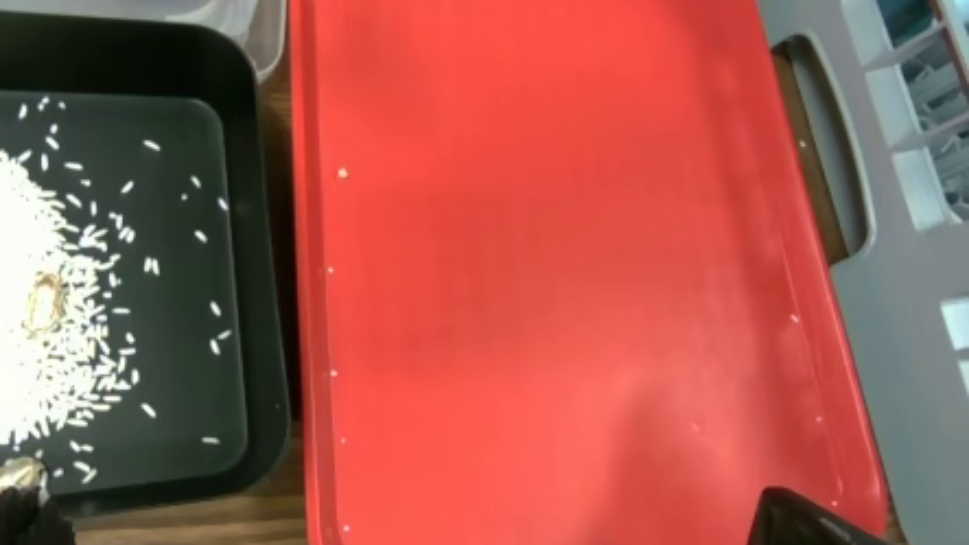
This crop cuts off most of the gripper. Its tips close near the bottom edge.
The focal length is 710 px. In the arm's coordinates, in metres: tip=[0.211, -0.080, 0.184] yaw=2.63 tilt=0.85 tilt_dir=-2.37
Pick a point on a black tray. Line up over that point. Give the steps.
Black tray: pixel (149, 82)
Where the gripper would land: (244, 530)
Gap right in the image ≈ -0.058 m
Gap up in the image ≈ 0.182 m
Image right, in the arm's axes = (cos(yaw), sin(yaw)) = (cos(2.63), sin(2.63)) = (-0.872, 0.490)
Image up, in the arm's axes = (-sin(yaw), cos(yaw)) = (-0.490, -0.872)
Move = gap right × image right + gap up × image up = -0.058 × (-0.872, 0.490) + 0.182 × (-0.490, -0.872) = (-0.039, -0.187) m
Goal = tip + move = (0.211, -0.080) + (-0.039, -0.187) = (0.172, -0.267) m
Length of the move = √((-0.039)² + (-0.187)²) = 0.191 m
Lined up already (within 0.02 m)? 0.191 ≥ 0.02, so no
